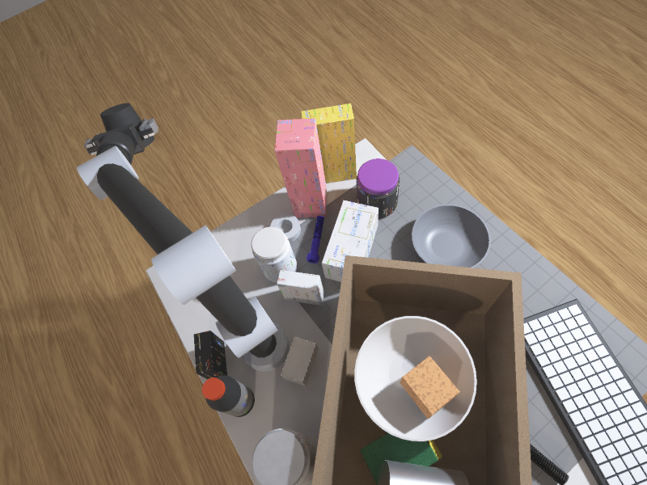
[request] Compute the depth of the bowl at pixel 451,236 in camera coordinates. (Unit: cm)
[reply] 84.9 cm
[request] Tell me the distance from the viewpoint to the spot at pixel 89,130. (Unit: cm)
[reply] 229.4 cm
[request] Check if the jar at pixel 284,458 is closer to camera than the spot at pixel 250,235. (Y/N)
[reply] Y
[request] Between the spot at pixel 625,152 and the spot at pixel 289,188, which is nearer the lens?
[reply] the spot at pixel 289,188
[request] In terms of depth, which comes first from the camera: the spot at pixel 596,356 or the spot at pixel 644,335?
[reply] the spot at pixel 596,356
